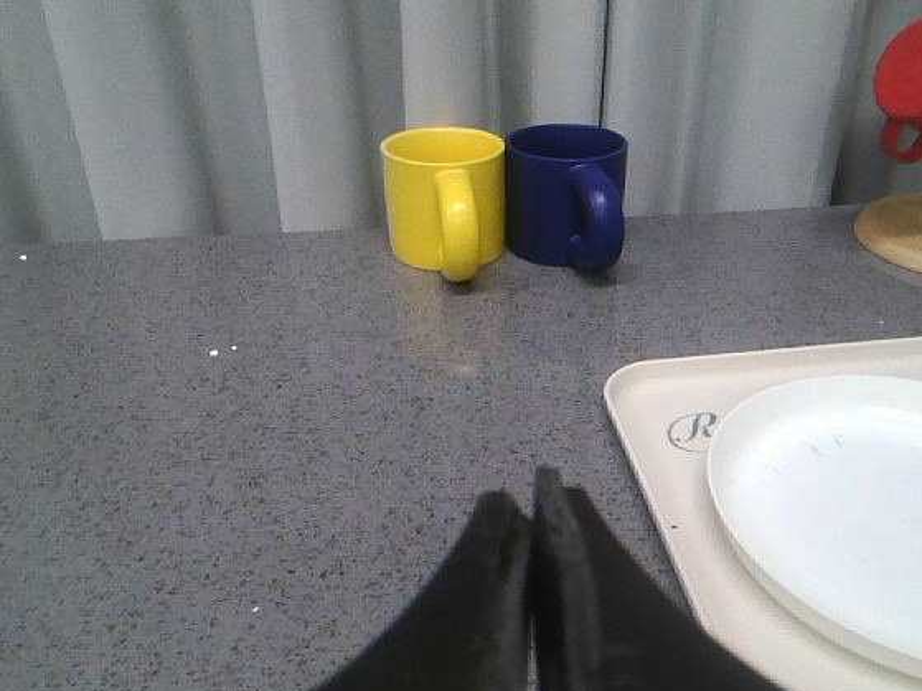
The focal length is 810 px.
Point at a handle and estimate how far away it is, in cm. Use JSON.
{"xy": [596, 248], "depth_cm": 54.7}
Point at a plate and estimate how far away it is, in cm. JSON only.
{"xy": [884, 502], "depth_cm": 37.2}
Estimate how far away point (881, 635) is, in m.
0.308
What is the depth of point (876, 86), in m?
0.537
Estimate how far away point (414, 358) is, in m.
0.483
